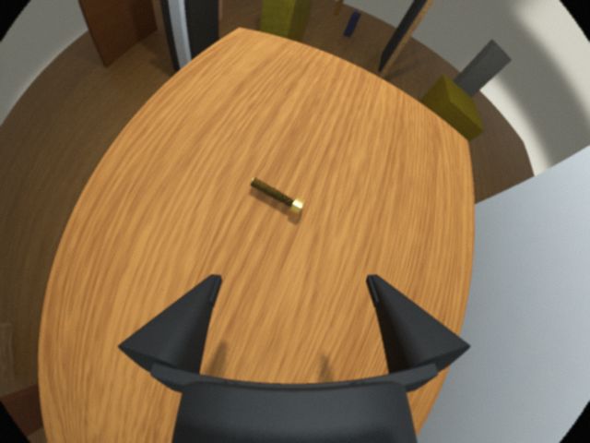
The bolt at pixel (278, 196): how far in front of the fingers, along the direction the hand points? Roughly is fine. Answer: 4 inches.
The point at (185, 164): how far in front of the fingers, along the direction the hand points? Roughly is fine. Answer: 5 inches.
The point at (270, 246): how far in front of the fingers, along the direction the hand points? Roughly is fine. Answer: 3 inches.
